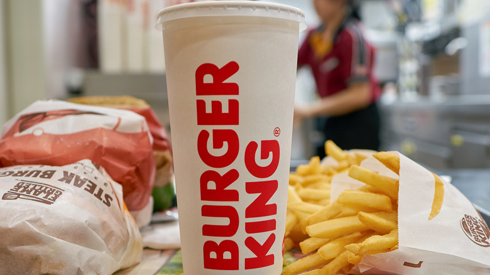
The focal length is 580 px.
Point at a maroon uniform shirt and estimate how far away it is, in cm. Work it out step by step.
Position in the image: (342, 61)
Edges: (298, 58), (372, 63)
Span in the image = √((372 − 298)² + (63 − 58)²) = 74 px
Real span ≈ 35.0 cm
Distance from the camera = focal length × real span ÷ span in the image = 580 × 35.0 ÷ 74 = 274.3 cm
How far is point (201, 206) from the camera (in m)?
1.08
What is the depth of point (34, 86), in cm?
217.8
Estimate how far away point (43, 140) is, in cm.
119.5
